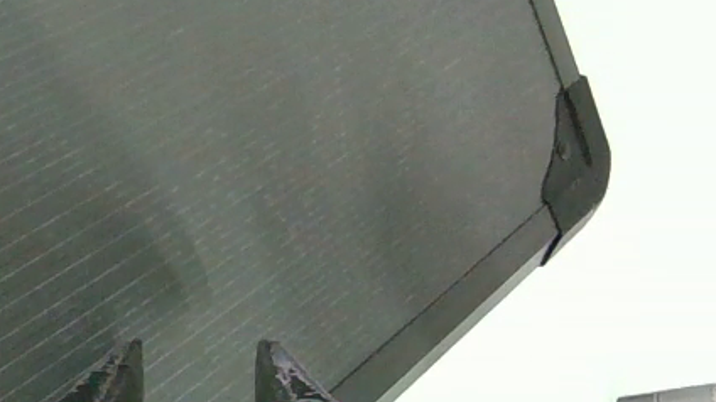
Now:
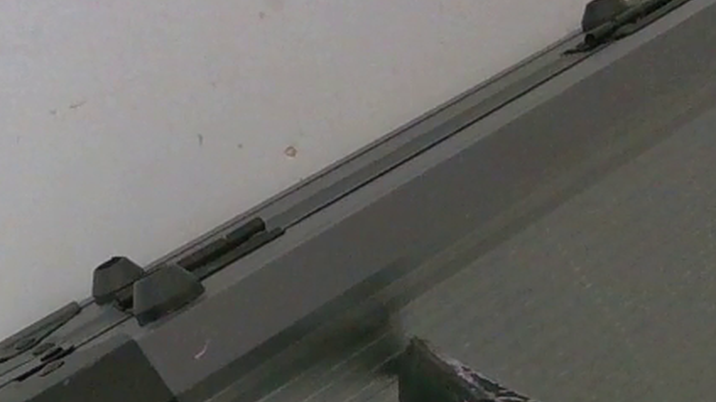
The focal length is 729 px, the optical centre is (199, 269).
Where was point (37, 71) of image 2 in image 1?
out of view
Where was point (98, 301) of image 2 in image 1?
out of view
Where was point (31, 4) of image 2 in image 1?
out of view
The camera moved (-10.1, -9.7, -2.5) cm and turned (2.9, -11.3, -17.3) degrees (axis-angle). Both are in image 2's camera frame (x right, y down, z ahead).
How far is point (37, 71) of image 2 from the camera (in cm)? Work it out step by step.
Match in image 1: out of view, so can't triangulate
Depth ≈ 21.9 cm
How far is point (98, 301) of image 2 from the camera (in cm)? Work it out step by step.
Match in image 1: out of view, so can't triangulate
Depth ≈ 21.1 cm
